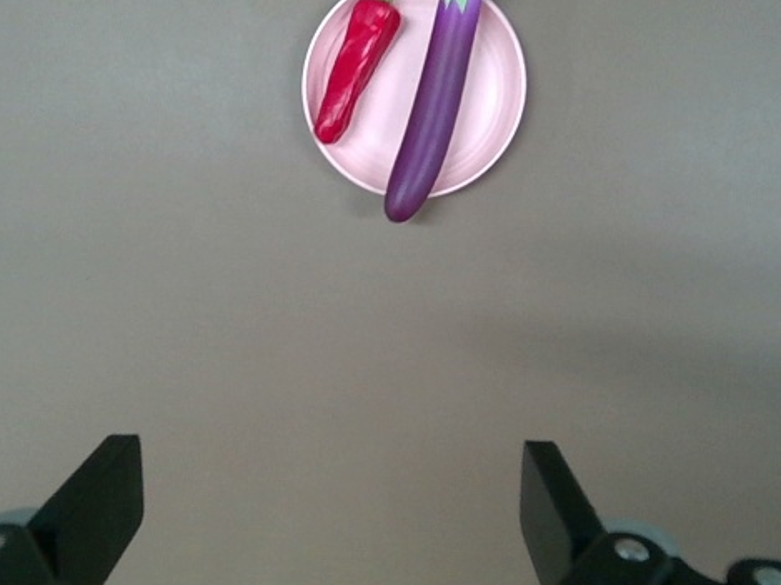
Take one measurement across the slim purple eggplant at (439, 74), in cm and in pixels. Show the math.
True span ≈ 3.5 cm
Endpoints: (423, 70), (463, 81)
Span in the image = √((463 - 423)² + (81 - 70)²) = 41 px
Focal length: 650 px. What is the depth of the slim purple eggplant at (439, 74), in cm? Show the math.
Depth = focal length · true span / span in the image = 650 · 3.5 / 41 = 55.5 cm
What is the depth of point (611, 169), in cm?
59.5
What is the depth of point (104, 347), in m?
0.659
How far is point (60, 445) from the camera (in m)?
0.677
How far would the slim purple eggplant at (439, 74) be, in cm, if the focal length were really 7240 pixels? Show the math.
Depth = focal length · true span / span in the image = 7240 · 3.5 / 41 = 618.0 cm
